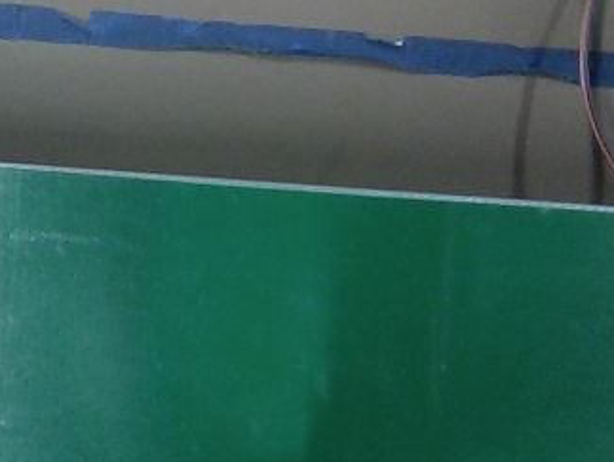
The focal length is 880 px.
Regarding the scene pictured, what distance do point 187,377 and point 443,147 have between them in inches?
4.41

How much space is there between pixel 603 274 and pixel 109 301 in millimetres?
106

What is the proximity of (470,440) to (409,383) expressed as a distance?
1.9 cm

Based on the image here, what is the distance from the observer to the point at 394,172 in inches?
10.26

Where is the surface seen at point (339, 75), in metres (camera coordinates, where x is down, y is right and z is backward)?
(-0.044, 0.009, -0.259)

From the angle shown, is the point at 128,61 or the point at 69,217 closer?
the point at 69,217

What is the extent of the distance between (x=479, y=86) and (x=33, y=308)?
144mm

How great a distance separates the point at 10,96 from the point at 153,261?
95mm

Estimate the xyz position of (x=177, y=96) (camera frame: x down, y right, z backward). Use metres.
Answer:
(-0.039, -0.037, -0.256)

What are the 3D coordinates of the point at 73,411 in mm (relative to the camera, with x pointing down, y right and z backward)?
(40, -52, -188)

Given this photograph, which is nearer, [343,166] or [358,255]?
[358,255]

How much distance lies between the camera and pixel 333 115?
25.9 cm

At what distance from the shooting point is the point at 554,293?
19.4 centimetres

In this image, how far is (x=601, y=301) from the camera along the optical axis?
0.194 m

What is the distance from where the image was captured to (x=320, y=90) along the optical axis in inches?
10.17

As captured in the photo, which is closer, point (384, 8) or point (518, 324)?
point (518, 324)

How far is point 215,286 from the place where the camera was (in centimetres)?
18.8

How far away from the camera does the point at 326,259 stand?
19.0 cm

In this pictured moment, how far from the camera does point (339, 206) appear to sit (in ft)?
0.620

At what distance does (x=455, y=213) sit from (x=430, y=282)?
15mm

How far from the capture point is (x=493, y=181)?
26.3 cm
